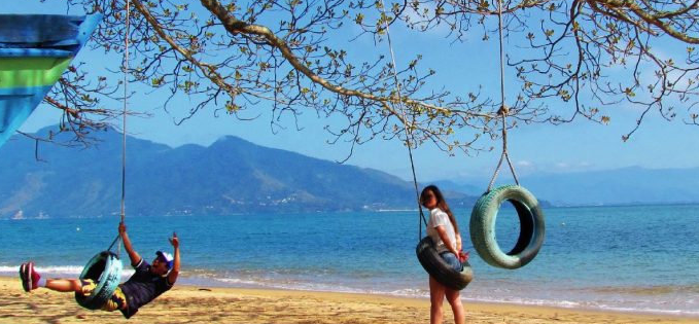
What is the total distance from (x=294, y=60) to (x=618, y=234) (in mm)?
43539

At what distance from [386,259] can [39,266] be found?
12.5 meters

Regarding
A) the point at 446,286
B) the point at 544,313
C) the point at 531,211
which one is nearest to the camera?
the point at 531,211

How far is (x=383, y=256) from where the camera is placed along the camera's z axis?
107ft

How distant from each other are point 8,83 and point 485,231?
2.99 meters

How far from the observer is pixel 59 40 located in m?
4.73

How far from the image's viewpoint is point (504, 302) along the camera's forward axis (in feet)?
50.0

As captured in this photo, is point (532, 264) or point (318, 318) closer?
point (318, 318)

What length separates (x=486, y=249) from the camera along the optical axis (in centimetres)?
520

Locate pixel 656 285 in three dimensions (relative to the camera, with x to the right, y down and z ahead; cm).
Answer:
(721, 291, 1854)

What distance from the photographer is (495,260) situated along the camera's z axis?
5222mm

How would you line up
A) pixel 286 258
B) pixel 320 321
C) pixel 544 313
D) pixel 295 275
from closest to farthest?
pixel 320 321 < pixel 544 313 < pixel 295 275 < pixel 286 258

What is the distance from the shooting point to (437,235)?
6.67 meters

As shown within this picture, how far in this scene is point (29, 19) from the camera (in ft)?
15.2

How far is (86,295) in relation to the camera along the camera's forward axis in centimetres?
632

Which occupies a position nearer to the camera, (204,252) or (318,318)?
(318,318)

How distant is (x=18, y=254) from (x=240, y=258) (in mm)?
12870

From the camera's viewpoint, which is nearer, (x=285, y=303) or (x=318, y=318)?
(x=318, y=318)

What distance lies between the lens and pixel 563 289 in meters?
18.1

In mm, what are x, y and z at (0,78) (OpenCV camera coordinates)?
(-1929, -464, 4641)

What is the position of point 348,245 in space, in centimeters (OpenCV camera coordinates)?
(-2, 453, 4409)

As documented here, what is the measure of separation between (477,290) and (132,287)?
11.8 m

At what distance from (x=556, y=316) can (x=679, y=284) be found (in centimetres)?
745
